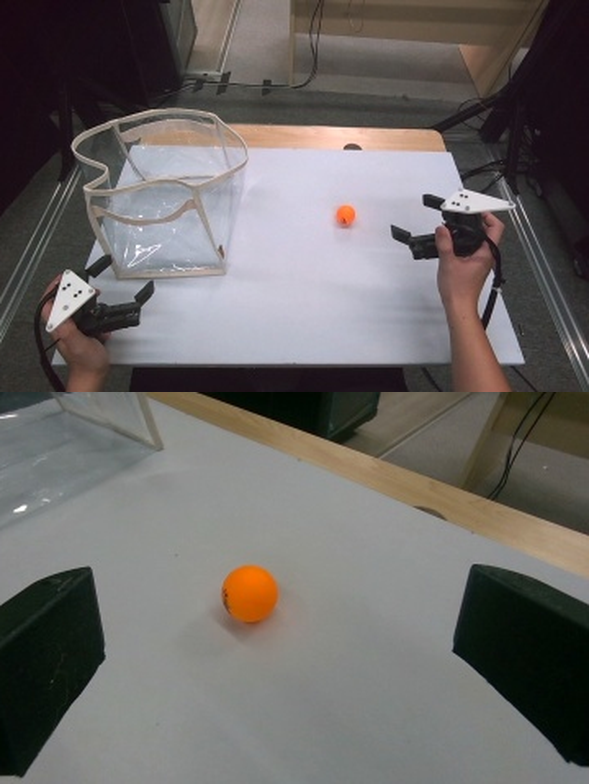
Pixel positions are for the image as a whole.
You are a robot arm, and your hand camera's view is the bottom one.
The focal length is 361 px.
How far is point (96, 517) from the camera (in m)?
0.351
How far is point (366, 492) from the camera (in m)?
0.375
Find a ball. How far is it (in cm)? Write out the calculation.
Location: (250, 593)
Endpoints: (250, 564), (250, 622)
Size in pixels = 622 − 564 = 58 px
True size ≈ 4.0 cm
Distance from the camera = focal length × true size / size in pixels = 361 × 4.0 / 58 = 24.9 cm
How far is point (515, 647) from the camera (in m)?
0.075
